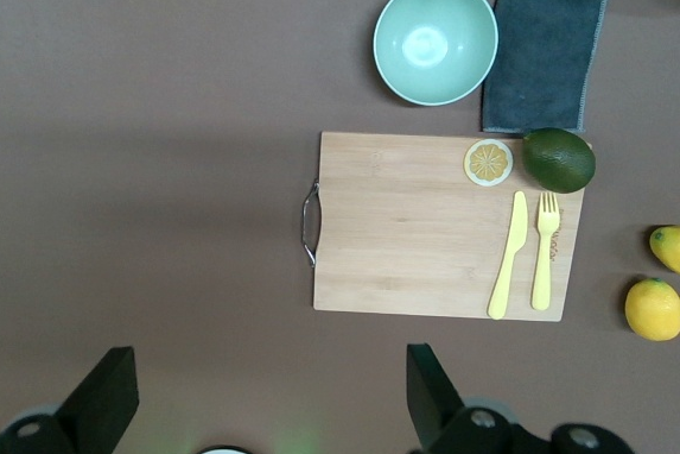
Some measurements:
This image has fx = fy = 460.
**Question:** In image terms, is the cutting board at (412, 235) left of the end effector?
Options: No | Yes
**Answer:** No

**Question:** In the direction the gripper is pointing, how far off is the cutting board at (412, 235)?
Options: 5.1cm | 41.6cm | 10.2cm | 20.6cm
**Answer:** 41.6cm

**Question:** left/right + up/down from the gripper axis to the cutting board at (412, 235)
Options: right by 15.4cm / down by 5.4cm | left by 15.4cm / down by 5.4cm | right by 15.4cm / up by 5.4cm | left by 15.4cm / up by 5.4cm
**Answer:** right by 15.4cm / down by 5.4cm

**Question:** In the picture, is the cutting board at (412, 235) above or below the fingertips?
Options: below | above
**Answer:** above

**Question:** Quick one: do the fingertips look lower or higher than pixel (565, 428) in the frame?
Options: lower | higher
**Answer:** higher

